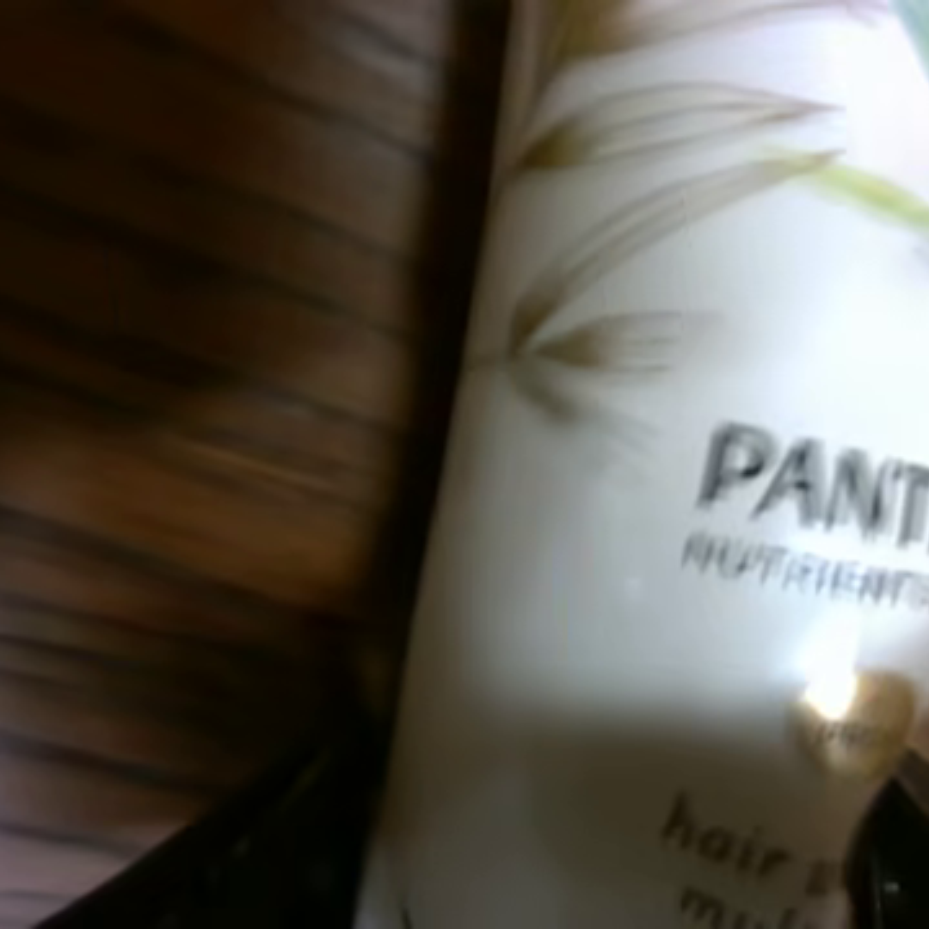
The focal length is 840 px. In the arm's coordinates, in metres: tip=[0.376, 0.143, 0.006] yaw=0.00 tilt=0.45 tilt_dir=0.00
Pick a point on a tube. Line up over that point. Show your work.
Tube: at (824, 189)
Where the gripper would land: (541, 693)
Error right in the picture ≈ 0.009 m
Error up in the picture ≈ 0.065 m
Picture right, in the arm's axes = (cos(yaw), sin(yaw)) = (cos(0.00), sin(0.00)) = (1.000, 0.000)
Picture up, in the arm's axes = (-sin(yaw), cos(yaw)) = (0.000, 1.000)
Move = error right × picture right + error up × picture up = 0.009 × (1.000, 0.000) + 0.065 × (0.000, 1.000) = (0.009, 0.065) m
Goal = tip + move = (0.376, 0.143) + (0.009, 0.065) = (0.385, 0.208) m
Distance to move = √(0.009² + 0.065²) = 0.066 m
Lined up to begin with (within 0.02 m)? 0.066 ≥ 0.02, so no
